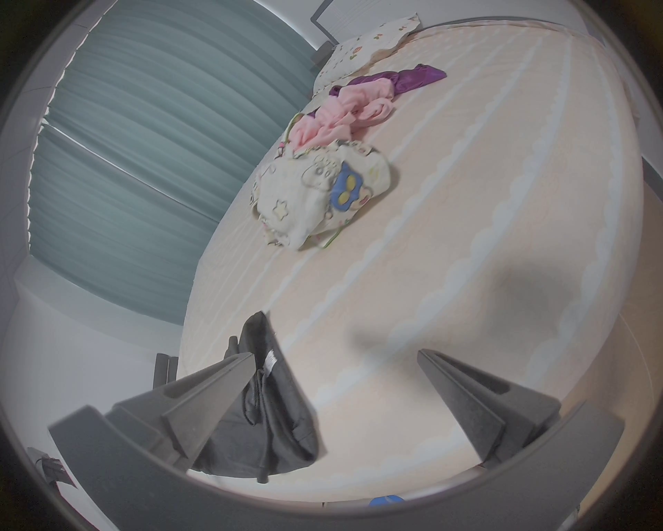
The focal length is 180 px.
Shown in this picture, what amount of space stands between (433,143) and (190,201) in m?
1.77

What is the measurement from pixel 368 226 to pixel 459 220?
88 mm

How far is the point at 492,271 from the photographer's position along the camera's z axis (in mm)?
91

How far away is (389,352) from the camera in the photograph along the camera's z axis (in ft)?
0.39

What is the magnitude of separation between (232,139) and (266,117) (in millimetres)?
326

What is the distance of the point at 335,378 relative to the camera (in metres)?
0.14

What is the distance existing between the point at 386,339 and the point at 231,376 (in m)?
0.10

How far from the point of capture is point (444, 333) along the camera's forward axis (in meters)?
0.10

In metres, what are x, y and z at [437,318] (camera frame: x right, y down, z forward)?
(0.070, 0.035, 0.106)

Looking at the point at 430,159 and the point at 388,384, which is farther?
the point at 430,159

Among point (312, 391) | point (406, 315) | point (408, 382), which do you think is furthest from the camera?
point (312, 391)

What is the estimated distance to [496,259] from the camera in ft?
0.30

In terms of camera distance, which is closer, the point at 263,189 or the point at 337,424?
the point at 337,424

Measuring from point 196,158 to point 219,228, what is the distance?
0.70m

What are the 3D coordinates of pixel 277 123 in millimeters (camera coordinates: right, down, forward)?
(-441, -1153, 1182)

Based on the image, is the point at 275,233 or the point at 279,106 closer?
the point at 275,233

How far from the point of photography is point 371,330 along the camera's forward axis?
5.37 inches

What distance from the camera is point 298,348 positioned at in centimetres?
18.3

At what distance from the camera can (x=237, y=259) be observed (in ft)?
1.51

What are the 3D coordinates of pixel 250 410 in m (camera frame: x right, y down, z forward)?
(-0.096, 0.170, 0.165)

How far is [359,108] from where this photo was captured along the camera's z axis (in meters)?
0.25

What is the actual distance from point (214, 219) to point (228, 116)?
0.88 m

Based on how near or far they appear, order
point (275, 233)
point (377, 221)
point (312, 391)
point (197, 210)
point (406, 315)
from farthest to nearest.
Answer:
point (197, 210), point (275, 233), point (377, 221), point (312, 391), point (406, 315)
